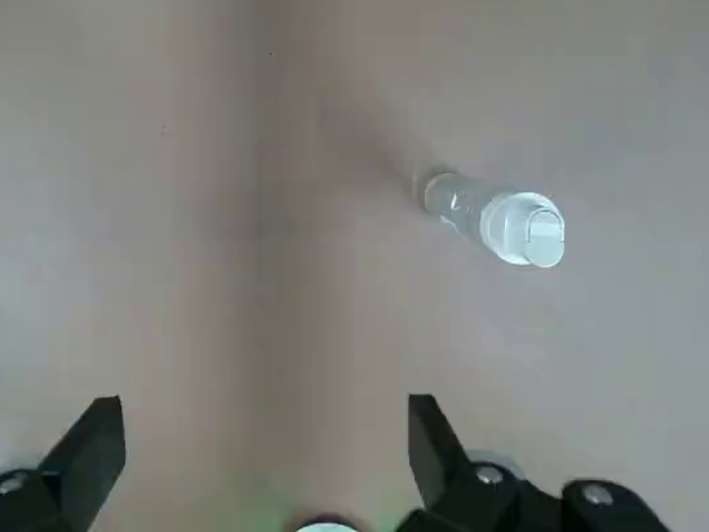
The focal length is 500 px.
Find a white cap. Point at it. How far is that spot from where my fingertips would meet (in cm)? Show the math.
Where the fingertips would meet: pixel (270, 399), depth ≈ 15.6 cm
White cap: pixel (521, 225), depth ≈ 38.5 cm
Ahead = object depth - fingertip depth = 38.5 - 15.6 = 22.9 cm
Right of the fingertips ≈ 18.1 cm
Down from the fingertips ≈ -5.4 cm
Distance = √(ahead² + right² + down²) = √(22.9² + 18.1² + (-5.4)²) = 29.7 cm
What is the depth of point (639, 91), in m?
0.592
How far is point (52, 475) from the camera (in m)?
0.106
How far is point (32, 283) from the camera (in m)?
0.647
